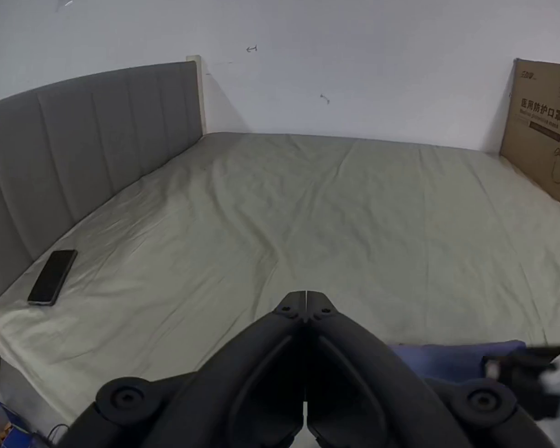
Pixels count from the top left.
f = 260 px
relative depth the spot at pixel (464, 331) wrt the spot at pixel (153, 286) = -0.110 meters.
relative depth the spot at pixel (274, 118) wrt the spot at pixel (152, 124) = 0.335 meters.
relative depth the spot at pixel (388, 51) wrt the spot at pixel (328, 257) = 0.393 meters.
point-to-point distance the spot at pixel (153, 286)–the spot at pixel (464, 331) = 0.493 meters.
